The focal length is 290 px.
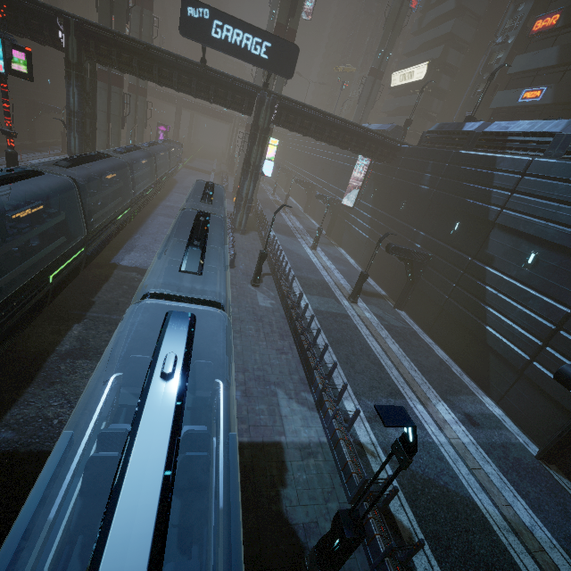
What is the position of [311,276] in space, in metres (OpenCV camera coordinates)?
(2.20, -0.78, 23.84)

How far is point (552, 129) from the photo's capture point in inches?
599

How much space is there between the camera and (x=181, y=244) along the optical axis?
11.0 m

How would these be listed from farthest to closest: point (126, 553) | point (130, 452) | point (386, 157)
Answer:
point (386, 157)
point (130, 452)
point (126, 553)

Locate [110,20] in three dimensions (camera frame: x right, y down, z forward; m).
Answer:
(-16.02, -24.26, 26.09)

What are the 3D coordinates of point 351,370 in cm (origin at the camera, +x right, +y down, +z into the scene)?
(330, 423, 1417)

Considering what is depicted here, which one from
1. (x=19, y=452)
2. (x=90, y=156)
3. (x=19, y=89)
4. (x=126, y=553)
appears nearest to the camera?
(x=126, y=553)

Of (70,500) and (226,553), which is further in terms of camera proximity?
(226,553)

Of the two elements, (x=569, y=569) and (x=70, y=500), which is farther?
(x=569, y=569)

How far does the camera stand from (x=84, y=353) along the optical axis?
11805mm

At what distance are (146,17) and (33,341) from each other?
136 feet

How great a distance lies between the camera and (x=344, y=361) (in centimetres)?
1465

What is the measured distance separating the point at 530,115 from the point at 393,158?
484 inches

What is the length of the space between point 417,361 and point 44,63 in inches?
2184

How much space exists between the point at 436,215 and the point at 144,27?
40.5 meters

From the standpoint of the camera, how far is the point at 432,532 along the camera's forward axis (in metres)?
8.46

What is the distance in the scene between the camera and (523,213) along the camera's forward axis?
15.5 metres

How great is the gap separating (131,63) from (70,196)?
46.8ft

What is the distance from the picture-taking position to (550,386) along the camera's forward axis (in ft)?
42.5

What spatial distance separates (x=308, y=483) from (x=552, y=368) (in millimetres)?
12485

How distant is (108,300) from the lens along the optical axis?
50.1 ft

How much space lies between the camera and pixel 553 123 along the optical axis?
15508mm

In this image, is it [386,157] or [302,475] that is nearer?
[302,475]
